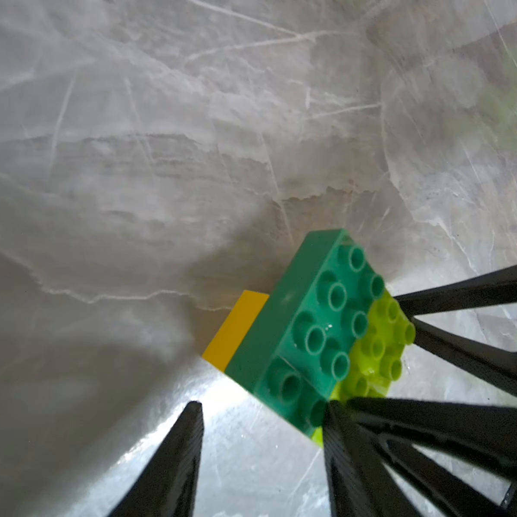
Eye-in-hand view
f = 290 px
Q1. If you stuck a marker halfway between the dark green brick near (x=315, y=330) and the yellow brick near (x=235, y=330), which side of the marker would the yellow brick near (x=235, y=330) be on, left or right?
A1. left

Q2. Claim one: the yellow brick near (x=235, y=330) sits left of the dark green brick near (x=315, y=330). Claim two: the yellow brick near (x=235, y=330) sits right of the dark green brick near (x=315, y=330). Which claim is false, the second claim or the first claim?
A2. the second claim

